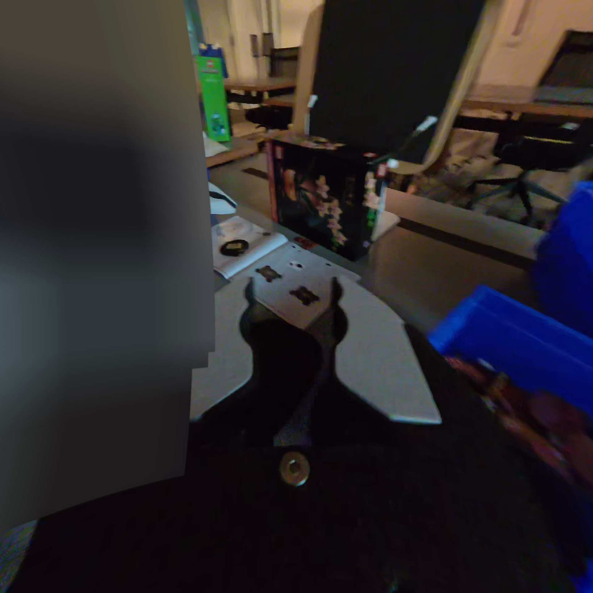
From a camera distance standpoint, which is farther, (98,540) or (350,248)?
(350,248)

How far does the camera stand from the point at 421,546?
4.0 cm

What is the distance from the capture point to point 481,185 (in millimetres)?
2317

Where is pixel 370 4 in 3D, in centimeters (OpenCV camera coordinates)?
(12.2, -48.1, 41.0)

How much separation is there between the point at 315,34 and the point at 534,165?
76.89 inches

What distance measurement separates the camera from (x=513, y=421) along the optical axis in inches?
10.98

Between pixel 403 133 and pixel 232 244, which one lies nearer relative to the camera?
pixel 403 133

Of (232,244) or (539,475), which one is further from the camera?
(232,244)

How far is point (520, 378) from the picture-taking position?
0.307m

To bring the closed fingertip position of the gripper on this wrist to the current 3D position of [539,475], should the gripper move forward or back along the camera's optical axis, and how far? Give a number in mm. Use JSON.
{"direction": "forward", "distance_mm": 63}

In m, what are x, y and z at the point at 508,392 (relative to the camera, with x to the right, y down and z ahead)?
(0.258, 0.116, 0.302)

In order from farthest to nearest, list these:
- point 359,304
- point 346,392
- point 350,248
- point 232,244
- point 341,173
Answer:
point 232,244
point 350,248
point 341,173
point 359,304
point 346,392

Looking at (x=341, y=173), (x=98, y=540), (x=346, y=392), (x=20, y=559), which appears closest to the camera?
(x=98, y=540)

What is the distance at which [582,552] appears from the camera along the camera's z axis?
0.683ft

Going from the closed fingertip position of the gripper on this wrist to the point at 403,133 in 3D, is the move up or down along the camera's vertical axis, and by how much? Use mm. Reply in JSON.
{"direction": "up", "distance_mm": 281}

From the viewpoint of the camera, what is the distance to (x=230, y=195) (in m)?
0.772

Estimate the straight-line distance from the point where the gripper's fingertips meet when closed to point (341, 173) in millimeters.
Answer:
354

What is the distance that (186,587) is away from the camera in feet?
0.119

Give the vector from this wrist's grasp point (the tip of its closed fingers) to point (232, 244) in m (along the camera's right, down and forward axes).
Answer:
(-0.146, -0.108, 0.426)

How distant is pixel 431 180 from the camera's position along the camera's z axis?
246.2cm

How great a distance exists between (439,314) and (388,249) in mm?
193

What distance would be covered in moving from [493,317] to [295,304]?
0.279m

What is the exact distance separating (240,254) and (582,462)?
22.10 inches

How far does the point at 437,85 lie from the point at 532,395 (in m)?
0.463

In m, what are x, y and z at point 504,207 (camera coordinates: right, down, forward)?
(1.681, -0.721, 2.013)

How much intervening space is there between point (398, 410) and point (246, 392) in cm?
4.0

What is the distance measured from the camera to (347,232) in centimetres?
48.4
